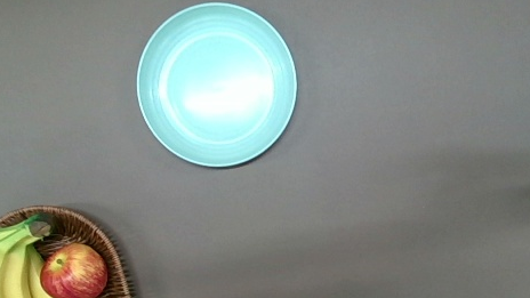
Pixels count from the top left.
> Could you tell me the width of the plate located at (217, 77), in cm? Roughly is fine. Write numbers in words.
twenty centimetres
> Range to the plate located at (217, 77), in cm? Roughly is fine. Write numbers in words.
fifty-six centimetres
